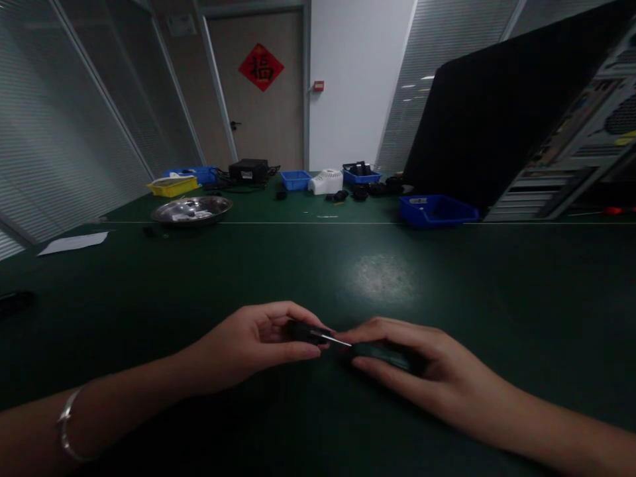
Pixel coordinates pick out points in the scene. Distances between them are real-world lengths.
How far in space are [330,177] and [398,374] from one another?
653 millimetres

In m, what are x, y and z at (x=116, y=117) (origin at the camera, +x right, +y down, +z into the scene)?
(-1.710, -1.375, 1.455)

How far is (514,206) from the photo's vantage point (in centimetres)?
52.6

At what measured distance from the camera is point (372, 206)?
0.650 metres

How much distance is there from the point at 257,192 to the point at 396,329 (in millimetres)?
694

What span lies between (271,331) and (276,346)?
0.144 ft

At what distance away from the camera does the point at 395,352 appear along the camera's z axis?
0.201 meters

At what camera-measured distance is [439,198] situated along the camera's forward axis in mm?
551

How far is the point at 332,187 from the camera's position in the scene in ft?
2.268

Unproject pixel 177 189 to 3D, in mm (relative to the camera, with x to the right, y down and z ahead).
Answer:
(-514, -237, 681)

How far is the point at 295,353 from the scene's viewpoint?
0.609 feet

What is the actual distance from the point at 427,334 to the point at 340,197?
1.762 feet

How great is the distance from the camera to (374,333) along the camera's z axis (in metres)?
0.193

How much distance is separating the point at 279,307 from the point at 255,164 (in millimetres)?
792

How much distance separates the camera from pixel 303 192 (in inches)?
28.45

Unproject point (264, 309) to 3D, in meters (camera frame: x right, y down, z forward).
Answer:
(-0.054, 0.094, 0.206)

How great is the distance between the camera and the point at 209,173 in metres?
0.813
